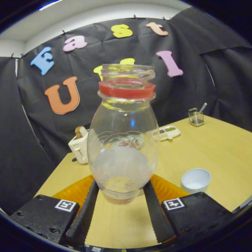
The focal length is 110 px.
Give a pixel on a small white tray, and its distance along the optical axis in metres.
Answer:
[166,133], 0.646 metres

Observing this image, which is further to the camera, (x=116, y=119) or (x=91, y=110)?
(x=91, y=110)

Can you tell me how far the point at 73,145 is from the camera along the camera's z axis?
1.787 feet

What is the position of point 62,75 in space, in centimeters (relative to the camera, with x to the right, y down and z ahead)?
(-53.6, -49.8, 75.4)

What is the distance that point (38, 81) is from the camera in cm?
72.4

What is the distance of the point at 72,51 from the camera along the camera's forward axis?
0.707 m

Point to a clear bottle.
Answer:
(123, 140)

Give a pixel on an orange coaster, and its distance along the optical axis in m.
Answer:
(70, 192), 0.086 m

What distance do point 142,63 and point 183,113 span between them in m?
0.588

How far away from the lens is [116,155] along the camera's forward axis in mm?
83

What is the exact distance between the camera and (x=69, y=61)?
729mm

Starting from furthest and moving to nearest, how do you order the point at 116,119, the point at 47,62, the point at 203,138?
the point at 47,62 > the point at 203,138 > the point at 116,119

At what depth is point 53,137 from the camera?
0.827m

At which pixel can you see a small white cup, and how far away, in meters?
(196, 180), 0.208 meters

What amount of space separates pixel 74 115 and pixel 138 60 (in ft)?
2.423

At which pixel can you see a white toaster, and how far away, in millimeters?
[79,148], 552 millimeters

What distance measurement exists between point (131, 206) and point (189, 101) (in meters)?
0.964

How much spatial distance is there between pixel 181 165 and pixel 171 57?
963mm

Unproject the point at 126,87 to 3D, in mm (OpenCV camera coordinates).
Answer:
(1, -28, 68)

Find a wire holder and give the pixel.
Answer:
(196, 117)

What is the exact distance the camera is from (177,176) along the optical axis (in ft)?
1.050

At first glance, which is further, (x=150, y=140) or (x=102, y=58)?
(x=102, y=58)

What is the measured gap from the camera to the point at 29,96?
0.707 m
